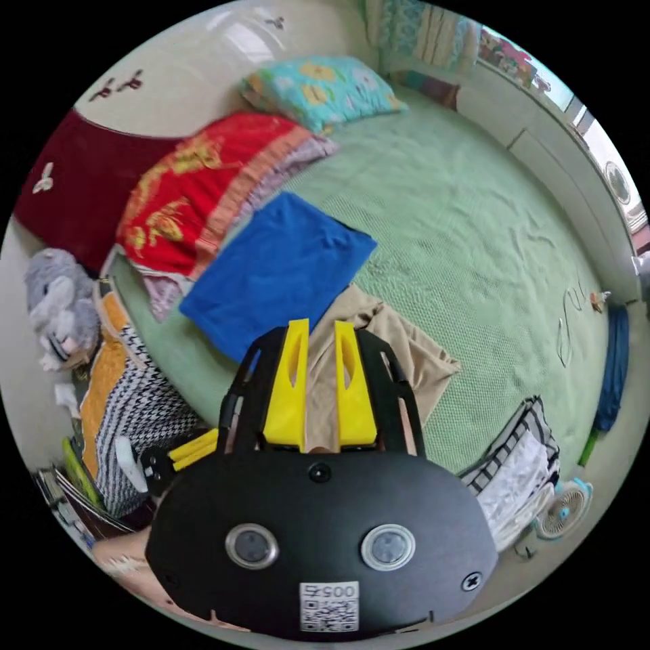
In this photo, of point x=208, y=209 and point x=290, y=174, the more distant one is point x=290, y=174.
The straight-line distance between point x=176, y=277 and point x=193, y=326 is 111 millimeters.
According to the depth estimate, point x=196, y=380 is 314 millimeters from the camera.
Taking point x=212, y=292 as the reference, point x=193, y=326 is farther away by 47 millimeters.
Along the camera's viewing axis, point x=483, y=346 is 288 millimeters out.
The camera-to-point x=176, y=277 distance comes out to 311 millimeters.
